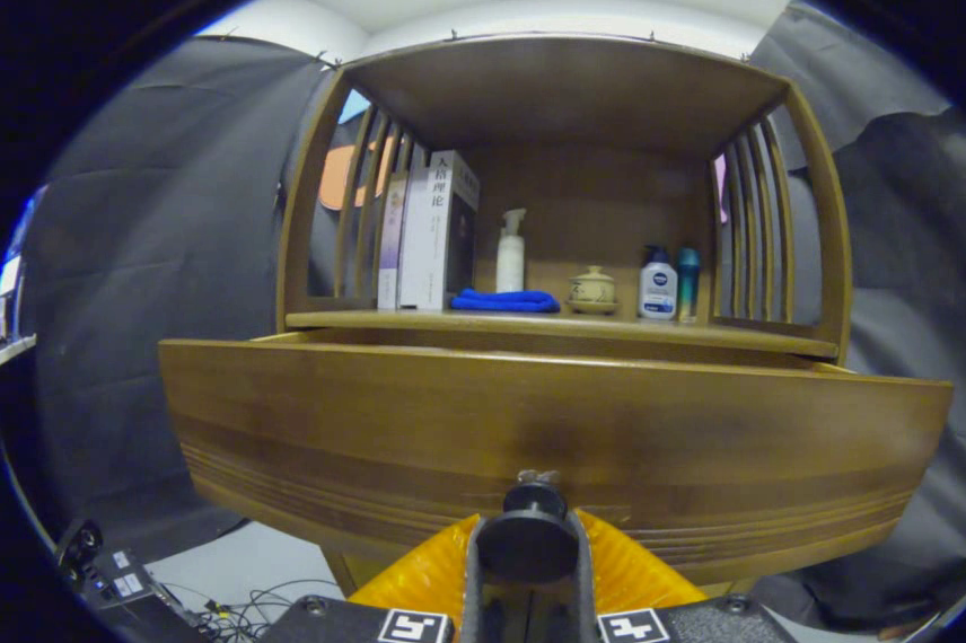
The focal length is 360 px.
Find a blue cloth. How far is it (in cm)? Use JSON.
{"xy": [510, 301], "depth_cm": 47.0}
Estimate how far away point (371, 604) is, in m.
0.070
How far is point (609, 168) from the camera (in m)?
0.540
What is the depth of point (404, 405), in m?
0.143
